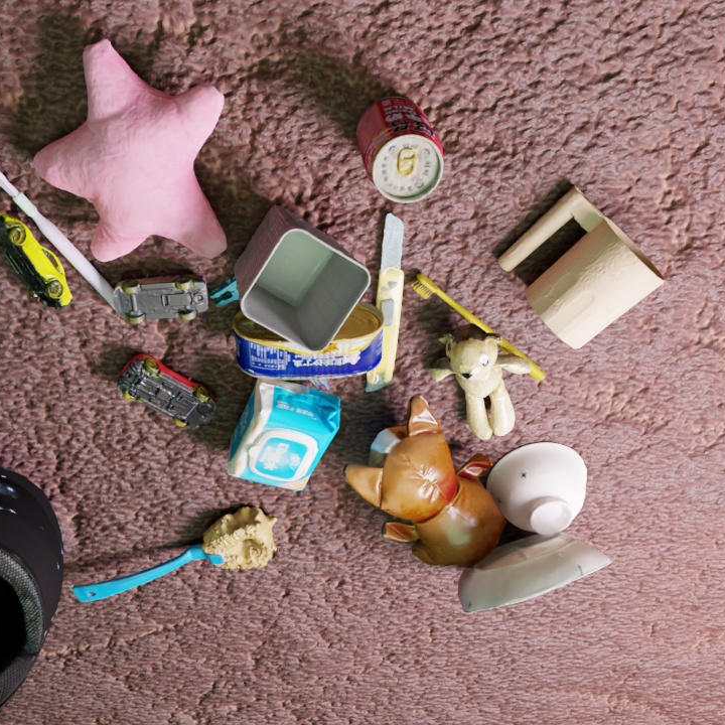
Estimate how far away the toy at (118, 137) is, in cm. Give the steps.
Opposite edges: (107, 39), (107, 261)
Real span ~ 19.2 cm
Span in pixels = 261 - 39 = 222 px
Focal length ~ 920 px
Distance = focal length * real span / span in pixels = 920 * 19.2 / 222 = 79.6 cm
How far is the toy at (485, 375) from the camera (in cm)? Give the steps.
Opposite edges: (443, 335), (513, 427)
Real span ~ 12.0 cm
Span in pixels = sqrt((513 - 443)**2 + (427 - 335)**2) = 116 px
Distance = focal length * real span / span in pixels = 920 * 12.0 / 116 = 95.2 cm
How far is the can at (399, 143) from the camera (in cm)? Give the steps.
Opposite edges: (399, 96), (399, 202)
Real span ~ 9.2 cm
Span in pixels = 202 - 96 = 106 px
Distance = focal length * real span / span in pixels = 920 * 9.2 / 106 = 79.8 cm
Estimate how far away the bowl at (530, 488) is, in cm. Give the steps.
Opposite edges: (486, 487), (586, 487)
Real span ~ 11.4 cm
Span in pixels = 586 - 486 = 100 px
Distance = focal length * real span / span in pixels = 920 * 11.4 / 100 = 104.9 cm
